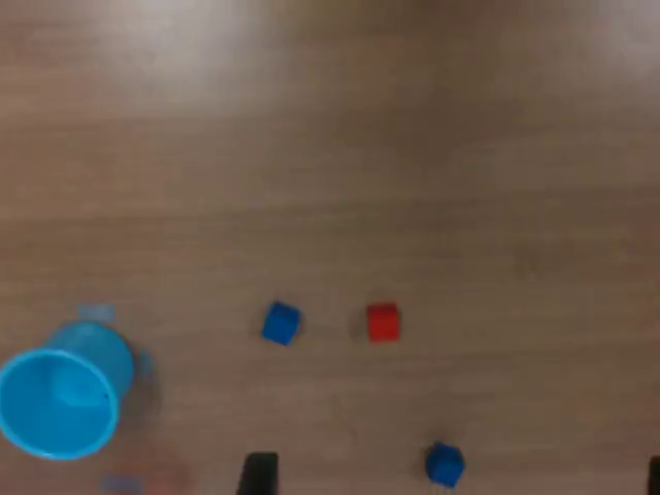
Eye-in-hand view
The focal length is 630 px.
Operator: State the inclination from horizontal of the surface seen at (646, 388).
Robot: 0 deg
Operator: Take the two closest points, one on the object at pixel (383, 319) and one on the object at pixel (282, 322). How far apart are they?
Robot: 58 mm
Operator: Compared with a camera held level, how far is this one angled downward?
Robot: 74 deg
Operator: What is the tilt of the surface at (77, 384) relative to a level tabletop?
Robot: 6 deg
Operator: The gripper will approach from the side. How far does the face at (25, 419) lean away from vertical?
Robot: 1 deg
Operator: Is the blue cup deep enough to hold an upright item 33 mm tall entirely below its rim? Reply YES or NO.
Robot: YES
